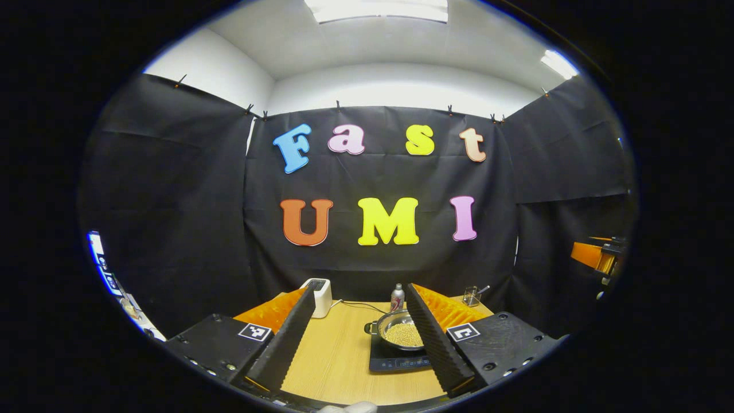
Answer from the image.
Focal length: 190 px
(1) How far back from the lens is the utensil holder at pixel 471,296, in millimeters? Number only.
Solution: 651
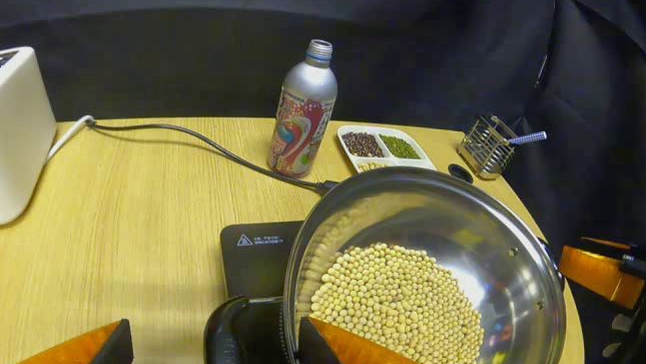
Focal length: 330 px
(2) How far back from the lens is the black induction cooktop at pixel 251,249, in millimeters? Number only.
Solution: 247
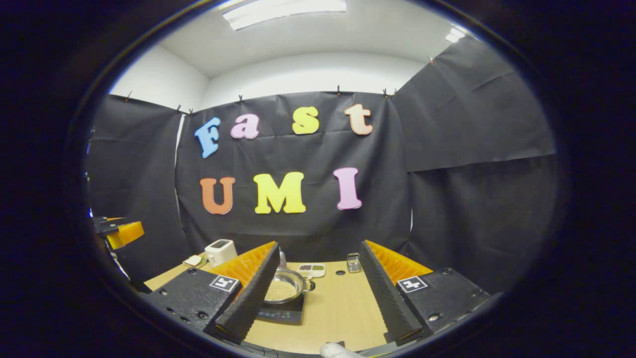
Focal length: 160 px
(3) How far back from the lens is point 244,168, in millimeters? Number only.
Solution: 1081
